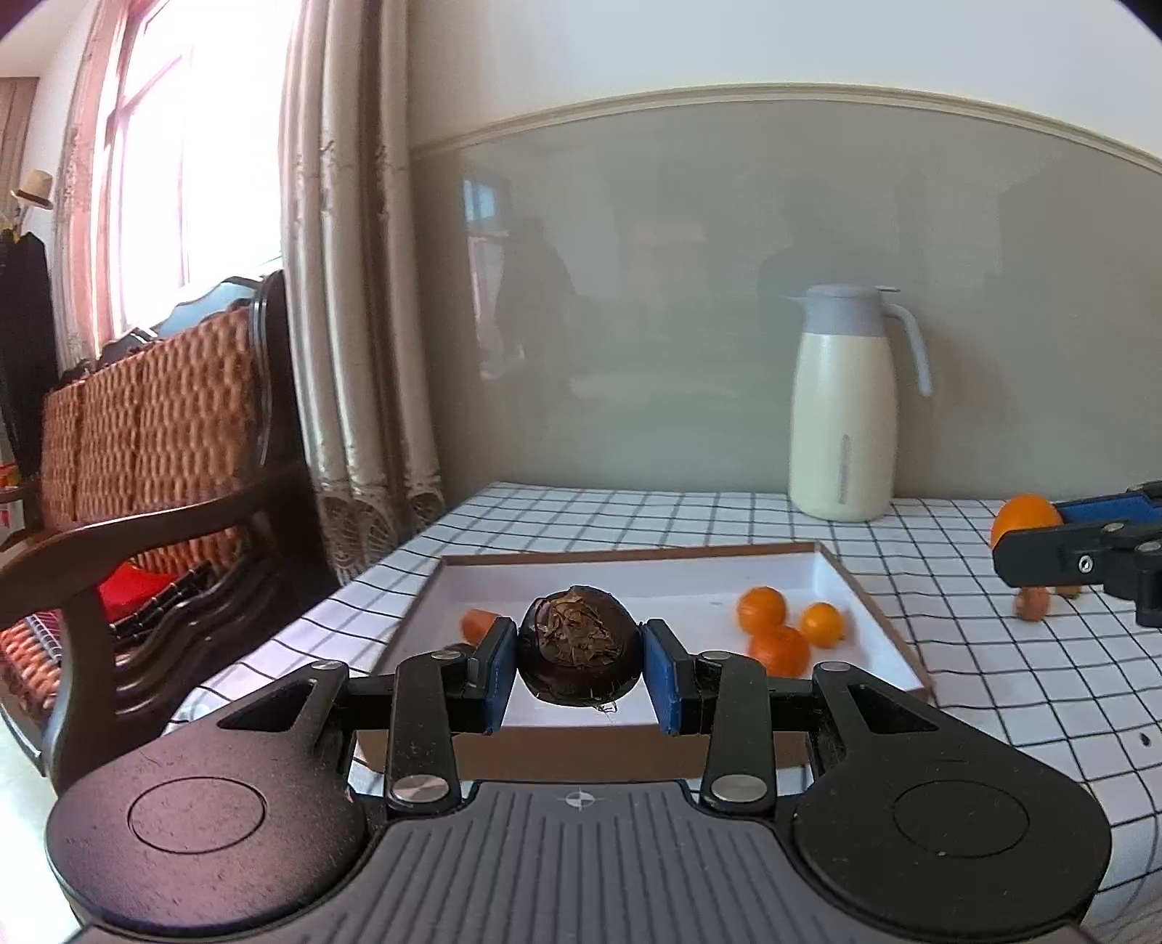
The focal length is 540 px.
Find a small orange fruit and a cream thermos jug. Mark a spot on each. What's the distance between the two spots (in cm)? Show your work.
Small orange fruit: at (760, 608), depth: about 37.6 cm
Cream thermos jug: at (844, 375), depth: about 53.5 cm
Offset in the image plane: about 26.8 cm
Depth offset = 53.5 - 37.6 = 15.9 cm
Straight-line distance = sqrt(offset in the image plane^2 + depth offset^2) = sqrt(26.8^2 + 15.9^2) = 31.2 cm
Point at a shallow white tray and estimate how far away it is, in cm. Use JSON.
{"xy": [691, 588], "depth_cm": 45.1}
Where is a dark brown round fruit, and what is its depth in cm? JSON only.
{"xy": [579, 643], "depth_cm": 13.9}
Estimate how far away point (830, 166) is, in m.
0.550
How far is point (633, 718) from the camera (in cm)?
31.6
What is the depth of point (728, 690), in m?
0.089
